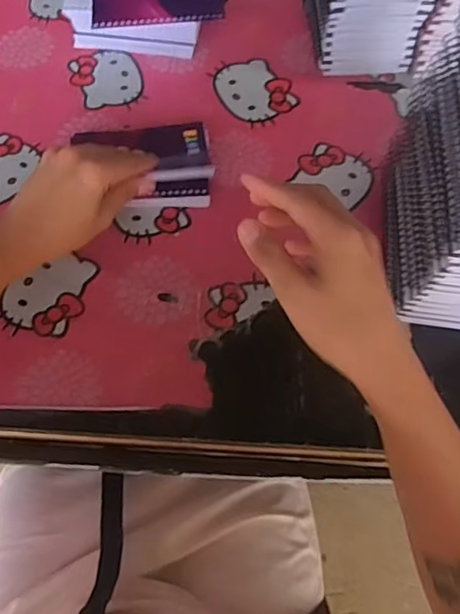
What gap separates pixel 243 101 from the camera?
0.565 metres

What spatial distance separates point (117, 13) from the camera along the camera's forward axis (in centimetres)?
51.2

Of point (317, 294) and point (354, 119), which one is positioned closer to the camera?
point (317, 294)

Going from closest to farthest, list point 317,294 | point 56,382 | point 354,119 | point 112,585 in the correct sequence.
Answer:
point 317,294, point 56,382, point 112,585, point 354,119

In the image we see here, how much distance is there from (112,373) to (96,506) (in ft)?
0.656

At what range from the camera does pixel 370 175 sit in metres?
0.540

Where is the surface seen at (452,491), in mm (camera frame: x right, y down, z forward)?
(126, 103, 352)

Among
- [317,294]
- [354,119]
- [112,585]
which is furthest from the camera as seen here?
[354,119]

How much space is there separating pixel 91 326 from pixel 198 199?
0.153 metres

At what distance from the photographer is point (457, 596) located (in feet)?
1.195

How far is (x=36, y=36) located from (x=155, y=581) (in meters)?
0.581

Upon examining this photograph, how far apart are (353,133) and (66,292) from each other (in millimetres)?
320

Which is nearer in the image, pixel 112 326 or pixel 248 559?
pixel 112 326

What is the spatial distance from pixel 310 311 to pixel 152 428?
0.190 m

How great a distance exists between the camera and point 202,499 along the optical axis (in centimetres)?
61.6

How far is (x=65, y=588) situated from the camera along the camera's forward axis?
0.534m

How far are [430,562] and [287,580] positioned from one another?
0.789 feet

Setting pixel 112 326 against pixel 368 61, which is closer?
pixel 112 326

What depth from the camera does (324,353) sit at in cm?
33.6

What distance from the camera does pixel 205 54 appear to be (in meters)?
0.583

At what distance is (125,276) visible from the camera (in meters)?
0.491

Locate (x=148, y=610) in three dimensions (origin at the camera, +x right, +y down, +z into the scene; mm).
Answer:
(-71, 253, 505)

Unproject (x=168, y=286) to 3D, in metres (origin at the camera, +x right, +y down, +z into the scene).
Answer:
(-0.055, -0.019, 0.490)
